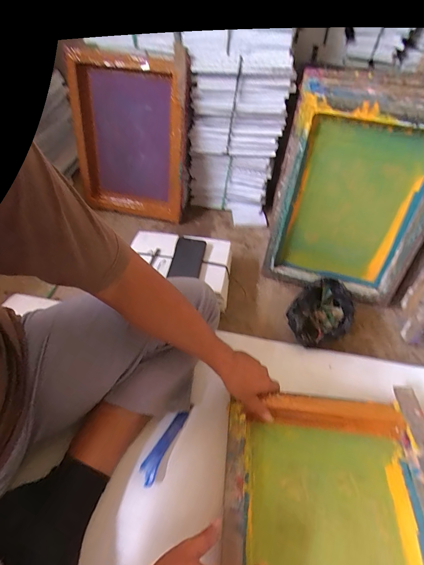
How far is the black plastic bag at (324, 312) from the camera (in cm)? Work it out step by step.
Edge pixels: (321, 277), (320, 345)
Physical span ≈ 17.0 cm
Span in pixels = √((321 − 320)² + (345 − 277)²) = 68 px
Focal length ≈ 290 px
Distance = focal length × physical span / span in pixels = 290 × 17.0 / 68 = 72.5 cm
